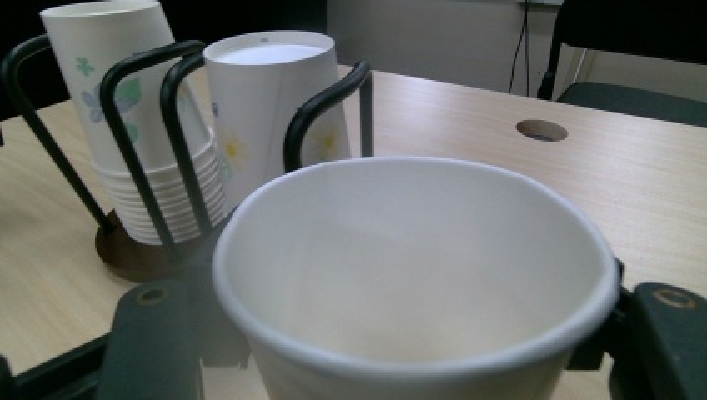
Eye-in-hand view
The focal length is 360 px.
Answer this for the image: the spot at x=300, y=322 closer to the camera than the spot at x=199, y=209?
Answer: yes
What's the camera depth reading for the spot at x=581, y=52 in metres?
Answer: about 1.239 m
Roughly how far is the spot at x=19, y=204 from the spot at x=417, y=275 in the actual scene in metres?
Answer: about 0.354 m
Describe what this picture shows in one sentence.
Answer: A white paper cup sits between dark gripper fingers in the foreground, with more flower-patterned paper cups in a black wire rack on a light wooden table and a dark chair in the background.
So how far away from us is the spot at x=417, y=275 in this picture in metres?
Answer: about 0.099 m
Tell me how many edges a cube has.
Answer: A cube has twelve edges.
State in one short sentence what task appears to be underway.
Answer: A gripper seems to be holding a paper cup, perhaps to move it to or from the rack of cups.
